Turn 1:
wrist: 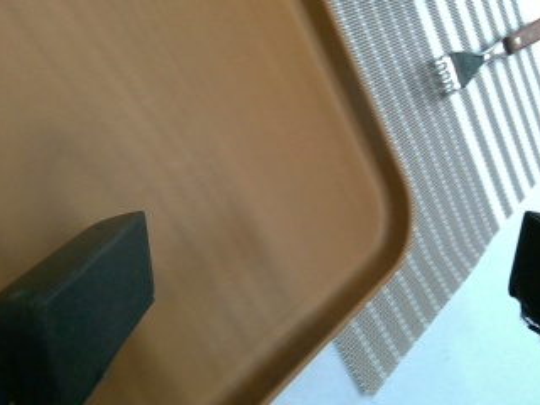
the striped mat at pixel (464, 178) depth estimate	22.0 centimetres
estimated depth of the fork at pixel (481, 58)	22.7 centimetres
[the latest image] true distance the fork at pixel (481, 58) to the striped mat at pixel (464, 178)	8.0 centimetres
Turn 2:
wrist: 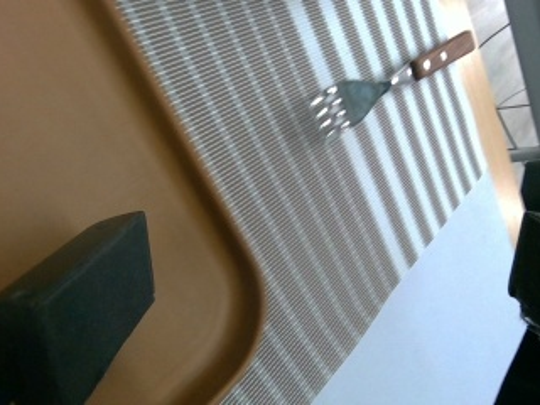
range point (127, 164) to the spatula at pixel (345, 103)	11.1 centimetres
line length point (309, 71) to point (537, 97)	208.8 centimetres
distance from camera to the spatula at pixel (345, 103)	18.4 centimetres
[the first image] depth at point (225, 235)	13.7 centimetres
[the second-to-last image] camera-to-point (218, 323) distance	13.4 centimetres
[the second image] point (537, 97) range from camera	172.6 centimetres
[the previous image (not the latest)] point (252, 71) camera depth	14.7 centimetres
